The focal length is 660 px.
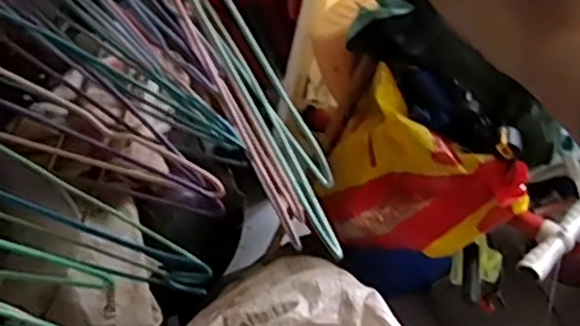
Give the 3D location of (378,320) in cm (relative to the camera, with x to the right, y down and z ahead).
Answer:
(11.7, 20.7, 84.7)

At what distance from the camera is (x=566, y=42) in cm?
32.8

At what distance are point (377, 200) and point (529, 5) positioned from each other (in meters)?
0.655

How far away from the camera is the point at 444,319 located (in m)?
1.491

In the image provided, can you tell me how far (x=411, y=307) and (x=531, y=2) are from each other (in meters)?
1.244

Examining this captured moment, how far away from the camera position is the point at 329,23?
1.096 metres

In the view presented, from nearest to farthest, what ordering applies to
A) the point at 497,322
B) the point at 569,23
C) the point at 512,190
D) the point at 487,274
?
the point at 569,23, the point at 512,190, the point at 487,274, the point at 497,322

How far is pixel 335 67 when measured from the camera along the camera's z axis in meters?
1.119

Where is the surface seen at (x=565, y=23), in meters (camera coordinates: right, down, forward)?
(0.143, -0.073, 0.329)

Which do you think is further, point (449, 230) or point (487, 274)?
point (487, 274)

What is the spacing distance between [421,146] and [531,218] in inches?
8.27

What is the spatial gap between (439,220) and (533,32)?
0.624 m

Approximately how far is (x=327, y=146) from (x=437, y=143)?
0.352 metres

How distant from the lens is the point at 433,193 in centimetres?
95.6

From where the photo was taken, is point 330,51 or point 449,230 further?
point 330,51

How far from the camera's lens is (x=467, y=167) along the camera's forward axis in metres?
0.928

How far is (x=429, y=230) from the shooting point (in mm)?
956

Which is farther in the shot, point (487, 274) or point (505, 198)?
point (487, 274)

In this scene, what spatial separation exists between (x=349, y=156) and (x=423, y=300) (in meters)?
0.655

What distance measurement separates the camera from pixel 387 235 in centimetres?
96.5

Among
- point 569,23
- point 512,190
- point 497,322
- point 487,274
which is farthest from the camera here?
point 497,322

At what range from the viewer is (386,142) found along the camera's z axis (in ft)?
3.109

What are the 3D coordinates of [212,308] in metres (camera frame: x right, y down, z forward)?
(-0.111, 0.212, 0.963)
